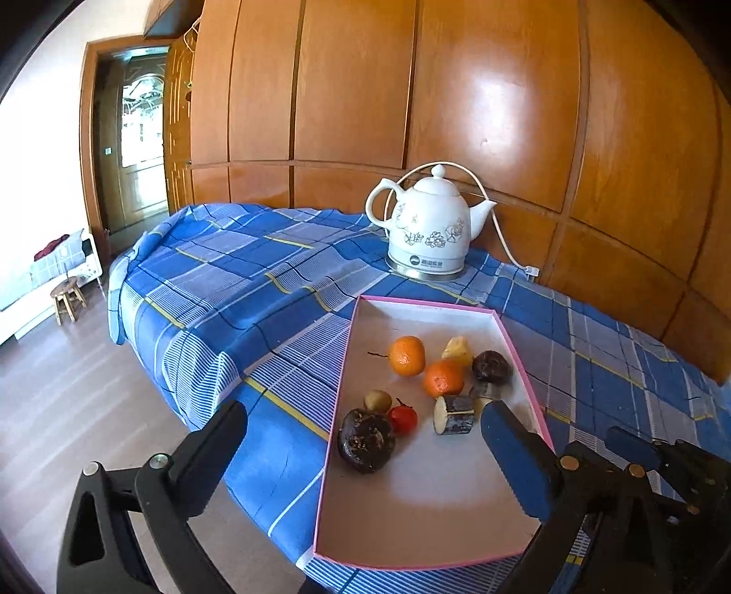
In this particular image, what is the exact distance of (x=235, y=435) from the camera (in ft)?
0.293

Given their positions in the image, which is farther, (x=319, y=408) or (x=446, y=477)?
(x=319, y=408)

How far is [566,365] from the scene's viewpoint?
1.054 ft

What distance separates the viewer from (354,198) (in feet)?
2.380

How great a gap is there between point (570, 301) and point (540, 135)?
0.358 m

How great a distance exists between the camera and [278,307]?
34.0 cm

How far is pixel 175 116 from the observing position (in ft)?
4.884

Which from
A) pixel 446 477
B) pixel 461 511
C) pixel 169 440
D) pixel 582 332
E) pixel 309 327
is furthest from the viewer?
pixel 169 440

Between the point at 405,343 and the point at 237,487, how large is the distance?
21.2 centimetres

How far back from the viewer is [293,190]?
818mm

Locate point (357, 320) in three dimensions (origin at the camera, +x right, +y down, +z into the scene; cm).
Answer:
(-0.6, 0.3, 34.9)

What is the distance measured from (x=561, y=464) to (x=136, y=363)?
4.531ft

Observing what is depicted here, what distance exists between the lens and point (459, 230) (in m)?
0.438

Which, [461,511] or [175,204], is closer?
[461,511]

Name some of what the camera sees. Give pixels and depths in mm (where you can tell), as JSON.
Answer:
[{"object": "small stool", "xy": [64, 295]}, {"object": "pink-rimmed white tray", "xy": [356, 329]}, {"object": "small red tomato", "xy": [402, 418], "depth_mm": 223}, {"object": "white floral kettle", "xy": [429, 228], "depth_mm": 434}]

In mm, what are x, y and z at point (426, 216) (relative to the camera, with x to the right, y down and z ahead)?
(104, -168, 430)

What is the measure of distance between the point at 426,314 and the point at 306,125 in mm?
687

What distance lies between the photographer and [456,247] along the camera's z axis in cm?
45.2
